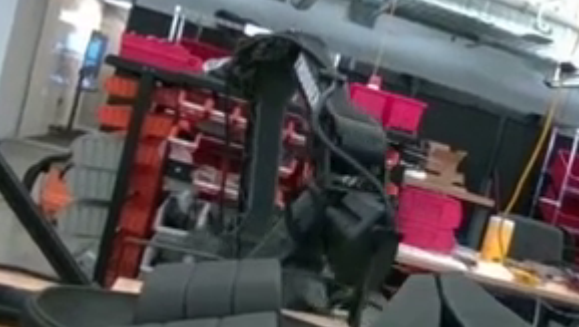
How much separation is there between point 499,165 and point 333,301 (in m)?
4.134

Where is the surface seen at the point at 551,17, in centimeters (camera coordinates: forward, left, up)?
(468.3, -196.7, 109.6)

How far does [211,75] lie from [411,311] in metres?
2.350

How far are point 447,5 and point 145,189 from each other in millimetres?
3103

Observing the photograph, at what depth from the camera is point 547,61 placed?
491.0 centimetres

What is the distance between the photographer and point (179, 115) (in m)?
2.453

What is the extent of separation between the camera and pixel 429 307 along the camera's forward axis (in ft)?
0.285

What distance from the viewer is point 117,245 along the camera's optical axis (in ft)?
8.161

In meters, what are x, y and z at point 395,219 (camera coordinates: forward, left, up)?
(0.596, -0.100, -0.053)

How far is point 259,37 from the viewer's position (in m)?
0.831

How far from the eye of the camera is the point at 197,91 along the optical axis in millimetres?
2437

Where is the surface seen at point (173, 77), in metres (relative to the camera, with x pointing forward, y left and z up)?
(2.490, 0.421, 0.317)

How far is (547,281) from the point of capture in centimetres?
245.0

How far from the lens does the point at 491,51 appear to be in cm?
491.1

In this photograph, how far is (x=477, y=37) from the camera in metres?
4.918
